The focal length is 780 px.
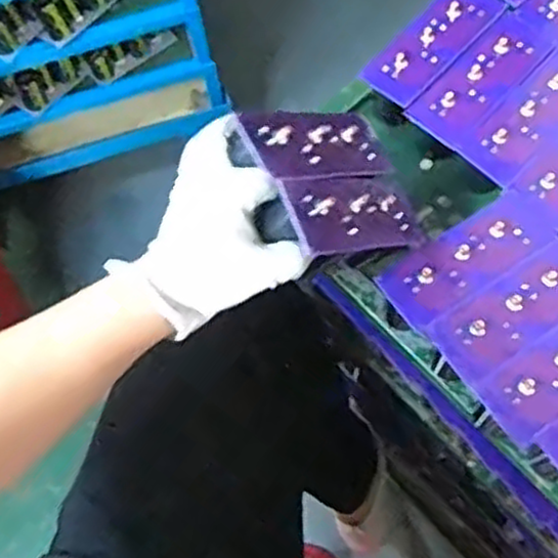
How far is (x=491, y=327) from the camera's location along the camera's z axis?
0.568m

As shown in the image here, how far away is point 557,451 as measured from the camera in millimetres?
530

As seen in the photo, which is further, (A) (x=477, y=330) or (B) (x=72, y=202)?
(B) (x=72, y=202)

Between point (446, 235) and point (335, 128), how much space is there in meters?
0.123

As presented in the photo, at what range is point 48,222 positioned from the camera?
1307mm

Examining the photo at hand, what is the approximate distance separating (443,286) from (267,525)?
0.789ft

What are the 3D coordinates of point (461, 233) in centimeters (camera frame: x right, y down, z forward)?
(14.1, -3.5, 59.8)

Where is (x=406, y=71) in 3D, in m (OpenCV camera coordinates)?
(0.109, -0.177, 0.661)

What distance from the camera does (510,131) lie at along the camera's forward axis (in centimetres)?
63.2

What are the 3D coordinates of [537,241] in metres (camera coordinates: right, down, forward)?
(0.199, -0.029, 0.593)

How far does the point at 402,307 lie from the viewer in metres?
0.583

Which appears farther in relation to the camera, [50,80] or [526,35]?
[50,80]

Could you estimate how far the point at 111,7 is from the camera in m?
1.077

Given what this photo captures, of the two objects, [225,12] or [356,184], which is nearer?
[356,184]

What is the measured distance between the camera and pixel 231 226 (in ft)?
1.666

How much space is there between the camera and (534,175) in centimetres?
61.7

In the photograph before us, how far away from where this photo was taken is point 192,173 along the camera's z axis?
1.697ft

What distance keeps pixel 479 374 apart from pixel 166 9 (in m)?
0.717

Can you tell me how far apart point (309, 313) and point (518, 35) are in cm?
30.4

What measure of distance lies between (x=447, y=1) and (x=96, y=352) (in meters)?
0.437

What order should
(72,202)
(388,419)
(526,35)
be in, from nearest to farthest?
(526,35), (388,419), (72,202)

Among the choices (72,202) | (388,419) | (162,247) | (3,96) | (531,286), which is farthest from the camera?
(72,202)

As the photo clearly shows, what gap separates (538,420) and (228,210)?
258 millimetres
